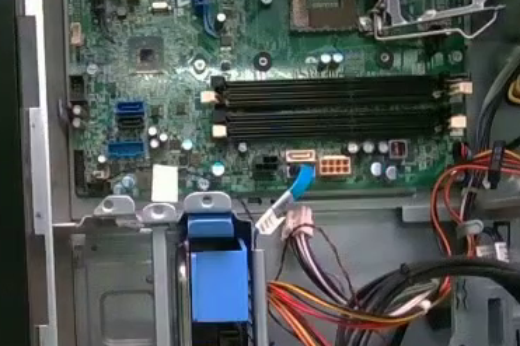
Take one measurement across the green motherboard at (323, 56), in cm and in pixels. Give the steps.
Real span ≈ 24.2 cm
Edge pixels: (69, 56), (466, 56)
Span in pixels = 466 − 69 = 397 px
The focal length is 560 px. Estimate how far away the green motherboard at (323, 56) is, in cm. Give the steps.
Distance from the camera = focal length × real span ÷ span in pixels = 560 × 24.2 ÷ 397 = 34.1 cm
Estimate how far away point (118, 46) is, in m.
0.34
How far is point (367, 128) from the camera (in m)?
0.33
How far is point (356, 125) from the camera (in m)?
0.33
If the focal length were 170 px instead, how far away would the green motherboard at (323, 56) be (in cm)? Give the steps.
Distance from the camera = focal length × real span ÷ span in pixels = 170 × 24.2 ÷ 397 = 10.4 cm
